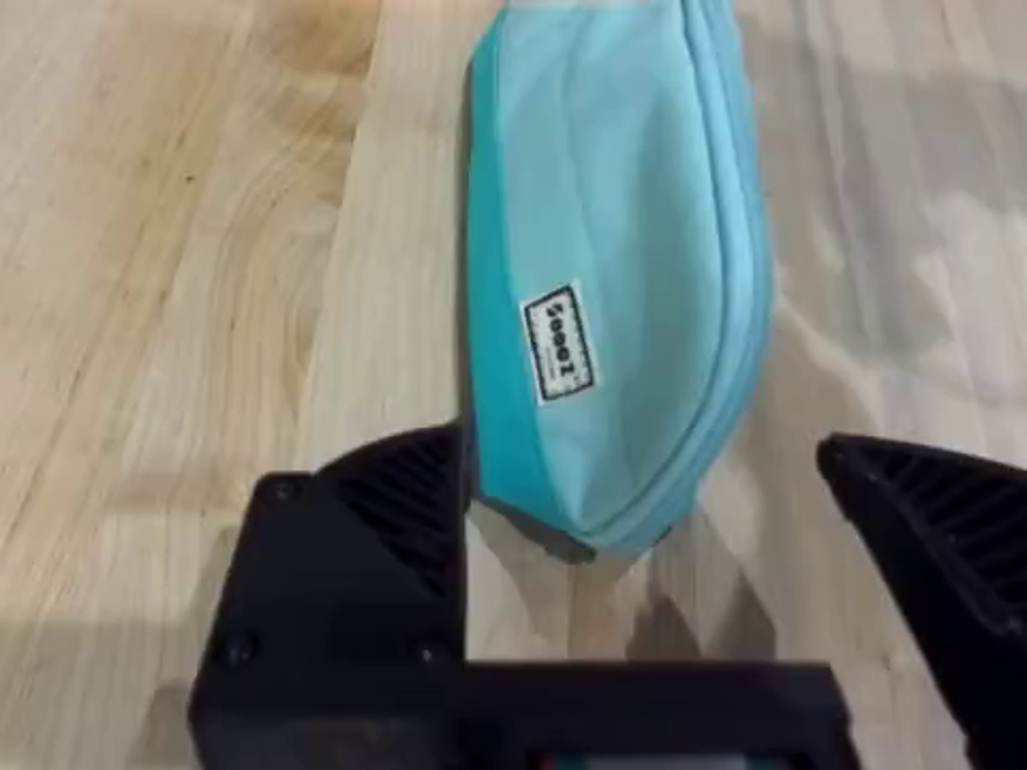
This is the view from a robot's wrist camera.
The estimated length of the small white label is 3.2 cm.
